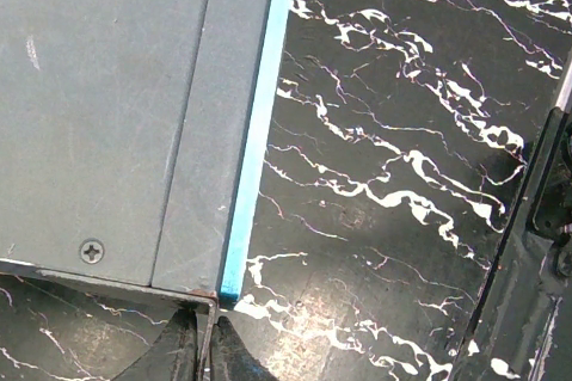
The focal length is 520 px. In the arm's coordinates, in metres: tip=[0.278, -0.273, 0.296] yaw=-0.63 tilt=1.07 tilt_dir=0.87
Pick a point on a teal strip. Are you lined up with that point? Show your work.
Teal strip: at (256, 143)
Spot straight below the gripper: (202, 320)
Offset right in the image ≈ 0.008 m
Offset up in the image ≈ 0.039 m
Image right, in the arm's axes = (cos(yaw), sin(yaw)) = (cos(-0.63), sin(-0.63)) = (0.808, -0.589)
Image up, in the arm's axes = (-sin(yaw), cos(yaw)) = (0.589, 0.808)
Move = offset right * image right + offset up * image up = 0.008 * (0.808, -0.589) + 0.039 * (0.589, 0.808) = (0.029, 0.027) m
Goal = tip + move = (0.278, -0.273) + (0.029, 0.027) = (0.307, -0.246) m
Length of the move = sqrt(0.029^2 + 0.027^2) = 0.040 m
Lined up (within 0.02 m)? 0.040 >= 0.02, so no
